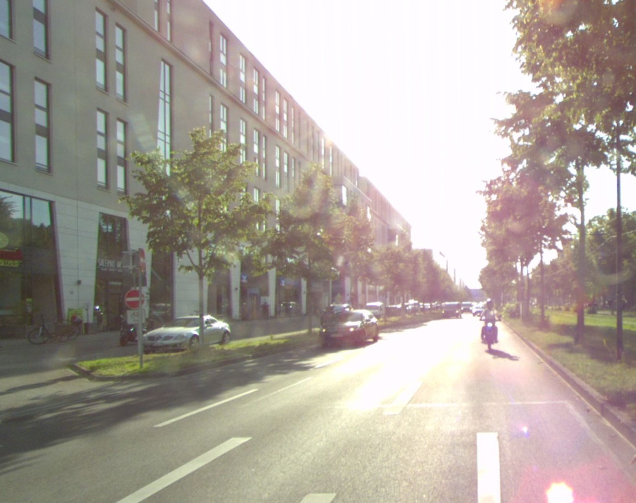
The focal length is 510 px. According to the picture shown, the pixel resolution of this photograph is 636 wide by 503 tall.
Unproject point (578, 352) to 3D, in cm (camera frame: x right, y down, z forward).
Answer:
(744, 285, 1296)

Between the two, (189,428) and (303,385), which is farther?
(303,385)

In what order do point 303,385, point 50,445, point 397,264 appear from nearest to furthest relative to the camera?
1. point 50,445
2. point 303,385
3. point 397,264

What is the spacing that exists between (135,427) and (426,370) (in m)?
6.52

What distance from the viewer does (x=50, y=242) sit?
103 ft

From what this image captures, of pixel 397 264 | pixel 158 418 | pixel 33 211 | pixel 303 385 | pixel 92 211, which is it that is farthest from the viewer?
pixel 397 264

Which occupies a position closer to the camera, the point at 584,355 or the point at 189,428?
the point at 189,428

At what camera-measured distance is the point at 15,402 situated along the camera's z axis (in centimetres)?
1197

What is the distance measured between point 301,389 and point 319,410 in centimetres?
249

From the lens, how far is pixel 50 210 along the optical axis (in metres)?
31.7

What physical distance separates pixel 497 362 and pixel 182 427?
8.36 meters

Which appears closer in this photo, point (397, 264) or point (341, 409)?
point (341, 409)

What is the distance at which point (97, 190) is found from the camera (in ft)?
113

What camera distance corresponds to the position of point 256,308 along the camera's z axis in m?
52.6

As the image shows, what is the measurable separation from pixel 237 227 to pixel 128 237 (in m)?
21.6

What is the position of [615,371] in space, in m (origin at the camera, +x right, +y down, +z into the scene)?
(6.12, 2.45, 9.10)

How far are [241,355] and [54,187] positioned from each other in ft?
60.5

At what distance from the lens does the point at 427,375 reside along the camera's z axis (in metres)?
11.5

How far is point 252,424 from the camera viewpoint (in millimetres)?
7966

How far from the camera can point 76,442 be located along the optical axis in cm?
790

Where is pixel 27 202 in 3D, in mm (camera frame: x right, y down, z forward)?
(-12860, -2070, 30452)

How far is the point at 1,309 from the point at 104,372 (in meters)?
16.7

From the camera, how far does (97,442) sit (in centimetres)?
783
